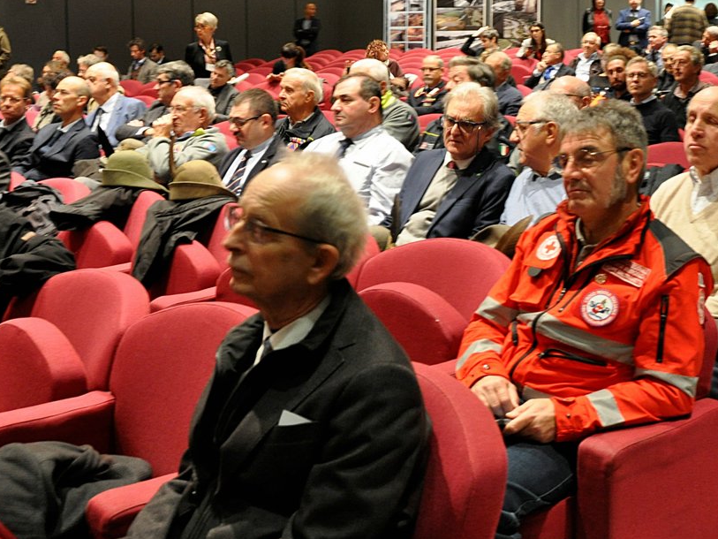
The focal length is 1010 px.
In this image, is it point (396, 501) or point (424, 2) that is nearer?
point (396, 501)

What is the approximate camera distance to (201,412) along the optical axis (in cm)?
191

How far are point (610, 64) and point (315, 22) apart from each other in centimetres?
1127

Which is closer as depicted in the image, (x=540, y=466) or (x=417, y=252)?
(x=540, y=466)

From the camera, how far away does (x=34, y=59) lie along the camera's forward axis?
1600 cm

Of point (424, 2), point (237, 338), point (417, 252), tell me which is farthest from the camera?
point (424, 2)

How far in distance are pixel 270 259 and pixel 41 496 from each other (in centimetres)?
77

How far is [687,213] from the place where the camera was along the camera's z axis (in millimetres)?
3220

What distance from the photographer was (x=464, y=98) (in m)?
4.05

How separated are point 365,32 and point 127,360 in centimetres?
1795

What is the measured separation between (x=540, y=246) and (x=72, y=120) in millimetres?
4878

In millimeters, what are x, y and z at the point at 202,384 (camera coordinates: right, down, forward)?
(-339, 252, 2301)

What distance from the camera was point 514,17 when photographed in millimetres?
16226

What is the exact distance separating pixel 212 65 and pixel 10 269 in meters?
6.55

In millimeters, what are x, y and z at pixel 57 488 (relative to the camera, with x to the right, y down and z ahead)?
(-630, 460, 2259)

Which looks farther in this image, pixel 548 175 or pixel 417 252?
pixel 548 175

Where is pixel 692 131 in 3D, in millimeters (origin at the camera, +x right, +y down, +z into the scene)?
(1063, -440, 3122)

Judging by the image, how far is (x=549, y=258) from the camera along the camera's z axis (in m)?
2.55

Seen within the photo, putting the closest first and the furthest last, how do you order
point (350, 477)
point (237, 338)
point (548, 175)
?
point (350, 477) → point (237, 338) → point (548, 175)

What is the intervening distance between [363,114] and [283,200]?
3.02m

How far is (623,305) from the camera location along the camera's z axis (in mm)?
2339

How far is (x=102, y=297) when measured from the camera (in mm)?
2853

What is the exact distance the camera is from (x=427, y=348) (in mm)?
2762
